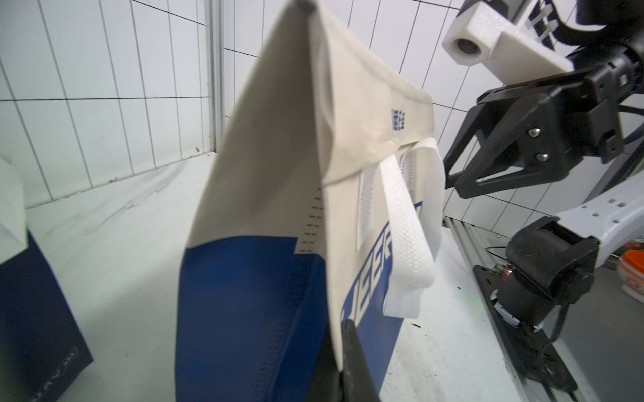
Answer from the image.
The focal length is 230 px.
estimated 3D distance, the spot at pixel [465, 308] to the spot at pixel [98, 14]: 75.2 cm.
the spot at pixel [217, 49] camera range: 59.7 cm.
the spot at pixel [551, 295] depth (from camera): 30.7 cm.
depth reading for the spot at pixel [163, 73]: 50.8 cm.
distance from camera to the spot at pixel [115, 250]: 29.5 cm.
the spot at pixel [119, 287] camera depth: 25.5 cm.
depth of the spot at pixel [465, 308]: 35.6 cm.
the spot at pixel [119, 287] ↔ the spot at pixel [551, 295] distance: 54.1 cm.
